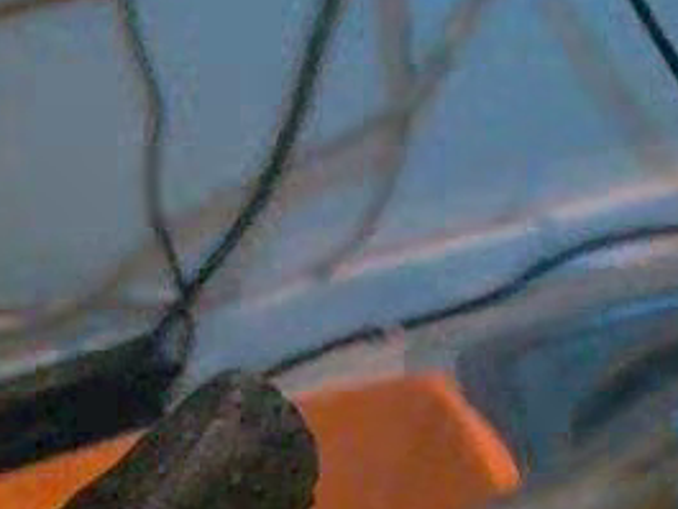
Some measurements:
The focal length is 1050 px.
Which one is deeper in the image, the spot at pixel column 331, row 185 or the spot at pixel column 546, row 379?
Answer: spot at pixel column 331, row 185
What's the distance to the spot at pixel column 369, row 297 from the camera position, in centimetres? Leave out the unit.
Answer: 53.9
Could you work out the distance between the spot at pixel column 369, row 297 and the spot at pixel column 228, row 226, in centimetres? Leave out the unit.
Answer: 7.8
camera to the spot at pixel column 159, row 218 distance pls
In centimetres, please. Leave out the unit.
Answer: 53.2
